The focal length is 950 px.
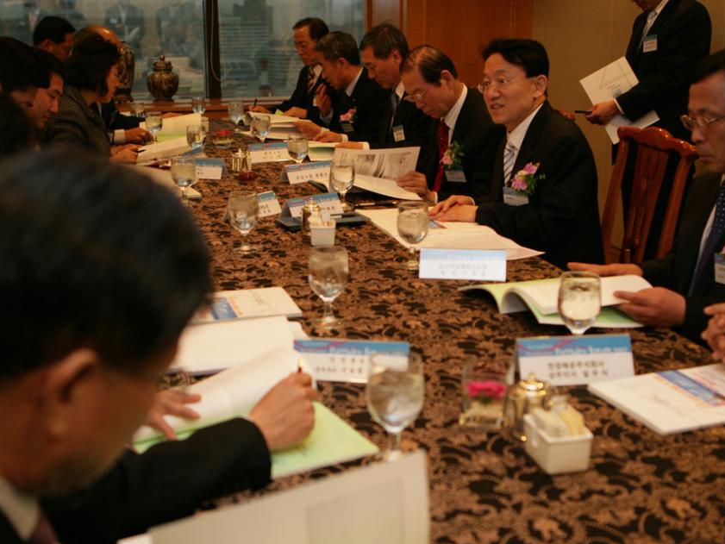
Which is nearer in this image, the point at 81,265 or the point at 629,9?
the point at 81,265

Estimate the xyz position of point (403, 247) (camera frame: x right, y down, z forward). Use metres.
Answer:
(0.12, -0.07, 2.76)

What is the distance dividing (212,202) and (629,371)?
2.19 m

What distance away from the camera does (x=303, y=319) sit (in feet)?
6.84

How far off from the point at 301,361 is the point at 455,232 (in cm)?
135

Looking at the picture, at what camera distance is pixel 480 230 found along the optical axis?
2.95 metres

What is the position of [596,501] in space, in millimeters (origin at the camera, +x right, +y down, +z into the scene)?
(316, 310, 1266)

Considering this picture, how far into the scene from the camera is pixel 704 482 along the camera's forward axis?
51.5 inches

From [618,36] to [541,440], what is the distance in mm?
5159

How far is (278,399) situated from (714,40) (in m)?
4.40

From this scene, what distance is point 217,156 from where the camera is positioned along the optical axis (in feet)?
15.7

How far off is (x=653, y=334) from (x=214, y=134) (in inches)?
150

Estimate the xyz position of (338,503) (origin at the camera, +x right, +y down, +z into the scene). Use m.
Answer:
(-0.03, 0.25, 1.01)

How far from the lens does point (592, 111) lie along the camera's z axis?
510 cm

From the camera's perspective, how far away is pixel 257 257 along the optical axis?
8.76 ft

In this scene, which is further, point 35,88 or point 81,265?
point 35,88

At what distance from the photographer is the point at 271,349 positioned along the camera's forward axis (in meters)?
1.84

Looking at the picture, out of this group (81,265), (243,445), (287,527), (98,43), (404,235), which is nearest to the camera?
(81,265)

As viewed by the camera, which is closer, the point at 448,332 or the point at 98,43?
the point at 448,332

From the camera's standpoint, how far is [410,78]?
173 inches

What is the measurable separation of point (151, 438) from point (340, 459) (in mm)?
306

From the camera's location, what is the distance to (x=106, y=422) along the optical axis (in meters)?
0.75

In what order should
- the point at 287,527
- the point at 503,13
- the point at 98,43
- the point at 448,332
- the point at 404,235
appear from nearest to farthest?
the point at 287,527
the point at 448,332
the point at 404,235
the point at 98,43
the point at 503,13
